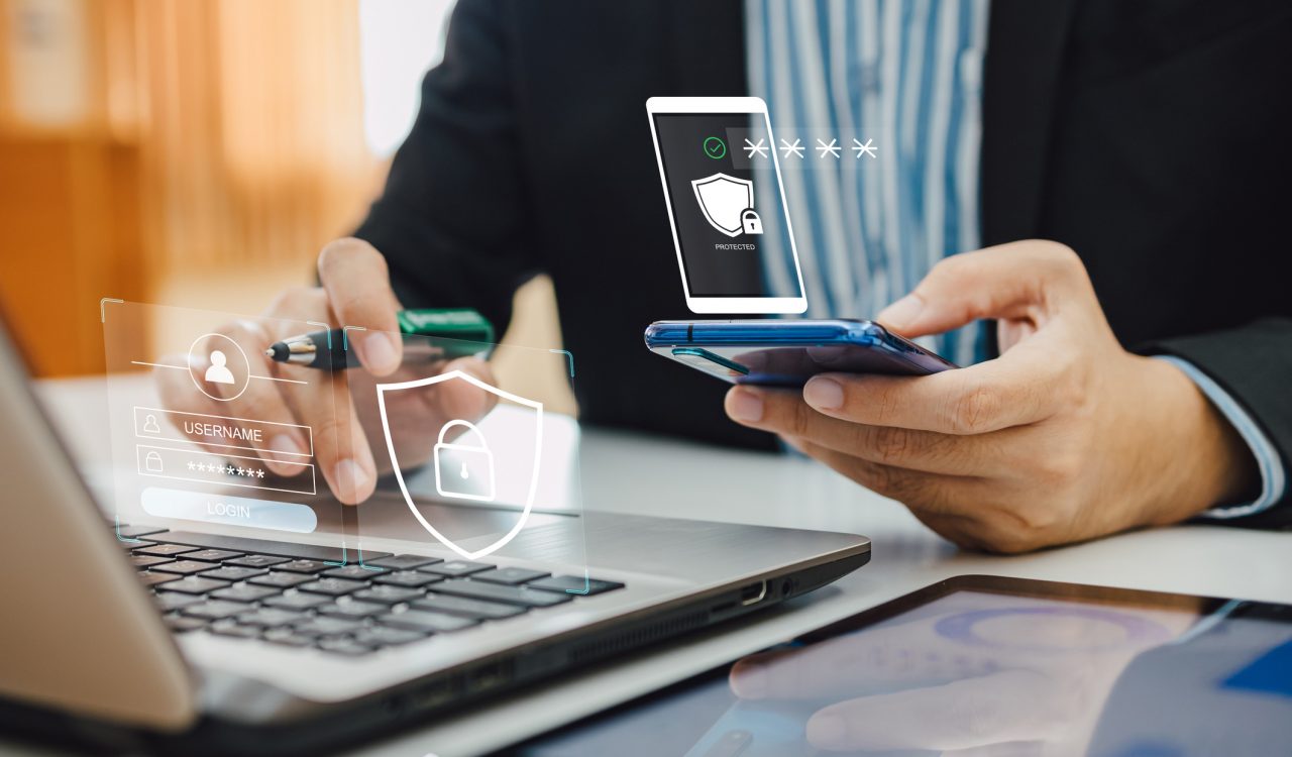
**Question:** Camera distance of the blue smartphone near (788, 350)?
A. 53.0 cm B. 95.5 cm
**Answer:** A.

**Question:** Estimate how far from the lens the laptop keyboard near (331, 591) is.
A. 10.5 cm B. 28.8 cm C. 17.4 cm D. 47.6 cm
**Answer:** D.

